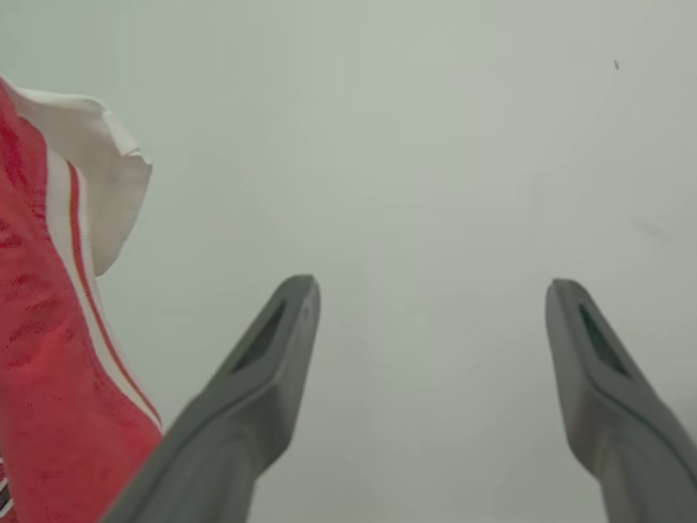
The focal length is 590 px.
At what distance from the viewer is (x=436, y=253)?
605 millimetres

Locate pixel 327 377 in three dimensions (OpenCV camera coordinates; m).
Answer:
(-0.025, 0.138, 0.697)

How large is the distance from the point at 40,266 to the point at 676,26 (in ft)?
1.671

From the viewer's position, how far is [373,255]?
628 mm

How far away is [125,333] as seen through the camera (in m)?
0.763

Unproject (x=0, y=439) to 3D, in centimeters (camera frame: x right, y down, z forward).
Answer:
(-11.3, 5.8, 20.4)

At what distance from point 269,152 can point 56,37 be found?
0.263 m

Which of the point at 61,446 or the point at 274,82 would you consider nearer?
the point at 61,446

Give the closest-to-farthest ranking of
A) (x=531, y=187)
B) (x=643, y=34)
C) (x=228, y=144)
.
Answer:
(x=643, y=34), (x=531, y=187), (x=228, y=144)

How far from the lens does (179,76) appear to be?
632 mm

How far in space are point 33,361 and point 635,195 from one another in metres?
0.501

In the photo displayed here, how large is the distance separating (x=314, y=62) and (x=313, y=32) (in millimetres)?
28

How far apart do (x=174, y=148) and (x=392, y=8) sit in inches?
11.13

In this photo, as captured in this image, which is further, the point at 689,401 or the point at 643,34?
the point at 689,401

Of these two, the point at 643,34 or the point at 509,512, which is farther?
the point at 509,512

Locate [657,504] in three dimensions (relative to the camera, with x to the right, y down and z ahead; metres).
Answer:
(0.035, 0.028, 0.061)

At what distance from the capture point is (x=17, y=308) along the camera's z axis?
0.204 metres

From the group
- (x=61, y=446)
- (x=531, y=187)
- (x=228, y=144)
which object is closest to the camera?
(x=61, y=446)

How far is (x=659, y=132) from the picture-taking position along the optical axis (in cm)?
49.7

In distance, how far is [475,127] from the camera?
550mm

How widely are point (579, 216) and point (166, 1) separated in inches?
18.38

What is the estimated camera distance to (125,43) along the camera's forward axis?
2.100 ft

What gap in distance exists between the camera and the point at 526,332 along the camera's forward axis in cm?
60.1
